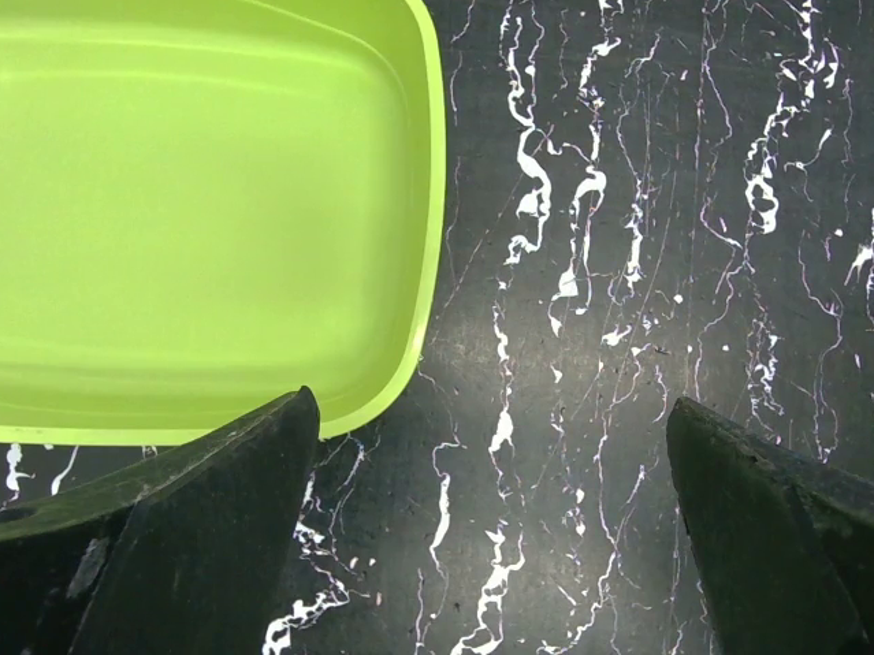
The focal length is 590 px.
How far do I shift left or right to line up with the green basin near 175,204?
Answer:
Something like 0.209 meters to the left.
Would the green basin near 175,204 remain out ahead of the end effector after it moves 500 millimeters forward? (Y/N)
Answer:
N
